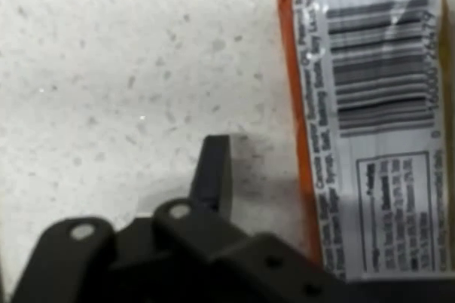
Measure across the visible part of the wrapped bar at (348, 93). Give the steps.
Actual size ≈ 3.7 cm
Edge pixels: (291, 97), (446, 88)
Apparent size = sqrt((446 - 291)^2 + (97 - 88)^2) = 155 px
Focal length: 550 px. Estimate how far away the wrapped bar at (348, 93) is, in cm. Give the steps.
Distance = focal length * actual size / apparent size = 550 * 3.7 / 155 = 13.1 cm
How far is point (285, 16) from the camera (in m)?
0.135
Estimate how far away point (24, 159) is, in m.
0.170
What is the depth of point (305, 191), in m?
0.146
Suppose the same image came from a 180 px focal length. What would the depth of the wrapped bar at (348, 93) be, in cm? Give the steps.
Distance = focal length * actual size / apparent size = 180 * 3.7 / 155 = 4.3 cm
